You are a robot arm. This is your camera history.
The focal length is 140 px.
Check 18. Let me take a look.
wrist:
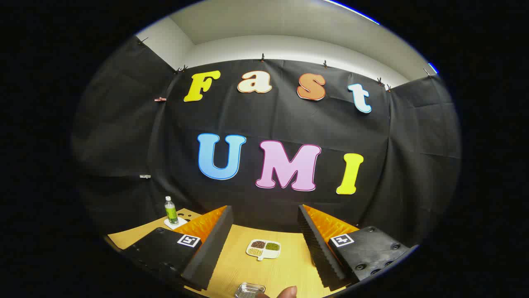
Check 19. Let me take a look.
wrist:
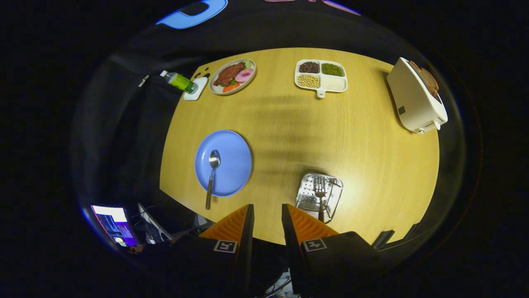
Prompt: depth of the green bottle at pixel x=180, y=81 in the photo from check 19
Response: 39.0 cm

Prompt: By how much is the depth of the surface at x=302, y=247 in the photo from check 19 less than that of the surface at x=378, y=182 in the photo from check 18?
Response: 66.1 cm

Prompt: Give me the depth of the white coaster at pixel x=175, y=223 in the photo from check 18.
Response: 54.2 cm

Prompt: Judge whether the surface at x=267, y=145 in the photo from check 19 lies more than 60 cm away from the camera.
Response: no

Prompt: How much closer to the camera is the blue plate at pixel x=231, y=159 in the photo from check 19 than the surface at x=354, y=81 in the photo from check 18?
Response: 36.5 cm

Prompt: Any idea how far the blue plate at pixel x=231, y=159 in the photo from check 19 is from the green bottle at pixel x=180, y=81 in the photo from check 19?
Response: 44.4 cm

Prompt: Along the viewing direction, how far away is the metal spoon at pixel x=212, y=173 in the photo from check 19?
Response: 37.5 cm

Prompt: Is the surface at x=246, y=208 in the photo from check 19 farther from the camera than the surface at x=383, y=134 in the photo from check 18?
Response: no

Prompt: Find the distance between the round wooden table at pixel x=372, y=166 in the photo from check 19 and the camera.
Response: 25.4 cm

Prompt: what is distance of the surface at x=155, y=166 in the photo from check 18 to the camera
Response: 80.1 cm

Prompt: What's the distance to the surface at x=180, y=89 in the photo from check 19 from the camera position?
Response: 73.8 cm

